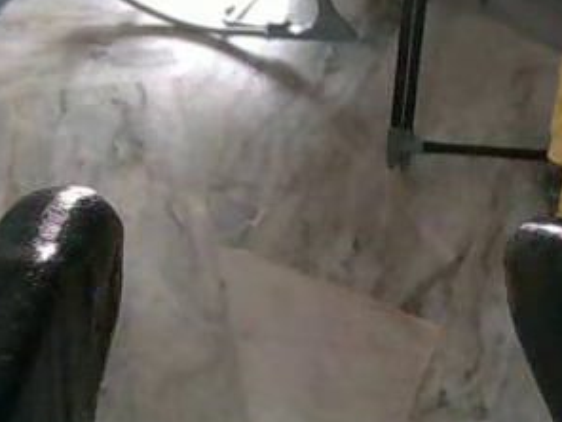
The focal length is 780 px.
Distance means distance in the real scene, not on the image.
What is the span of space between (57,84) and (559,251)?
1373 millimetres

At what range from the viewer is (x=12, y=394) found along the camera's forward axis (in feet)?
0.207

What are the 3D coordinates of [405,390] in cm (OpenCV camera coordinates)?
(15.1, 21.8, 94.9)

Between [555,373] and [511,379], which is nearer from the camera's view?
[555,373]

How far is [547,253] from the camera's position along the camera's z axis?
9.4cm

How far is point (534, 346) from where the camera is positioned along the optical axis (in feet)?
0.313

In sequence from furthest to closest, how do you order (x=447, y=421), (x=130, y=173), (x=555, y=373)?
1. (x=130, y=173)
2. (x=447, y=421)
3. (x=555, y=373)

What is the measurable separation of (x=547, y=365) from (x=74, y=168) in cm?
117.6

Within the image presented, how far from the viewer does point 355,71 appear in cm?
145.9

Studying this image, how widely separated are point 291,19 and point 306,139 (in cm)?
36.4

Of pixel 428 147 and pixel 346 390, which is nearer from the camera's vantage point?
pixel 346 390

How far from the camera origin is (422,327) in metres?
1.021

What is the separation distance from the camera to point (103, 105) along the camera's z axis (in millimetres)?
1335

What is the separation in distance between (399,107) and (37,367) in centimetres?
115.4

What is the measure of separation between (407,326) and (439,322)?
0.045m

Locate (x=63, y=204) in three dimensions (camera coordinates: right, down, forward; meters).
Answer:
(-0.027, -0.001, 0.096)

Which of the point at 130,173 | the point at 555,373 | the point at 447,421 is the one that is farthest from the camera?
the point at 130,173

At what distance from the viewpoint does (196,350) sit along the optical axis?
0.969m

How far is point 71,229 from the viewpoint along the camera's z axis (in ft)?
0.291

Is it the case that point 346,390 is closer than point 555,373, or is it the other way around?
point 555,373

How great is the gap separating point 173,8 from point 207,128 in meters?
0.414

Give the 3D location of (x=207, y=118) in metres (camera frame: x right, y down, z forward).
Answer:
(-0.126, -0.159, 1.328)

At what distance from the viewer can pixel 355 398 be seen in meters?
0.935
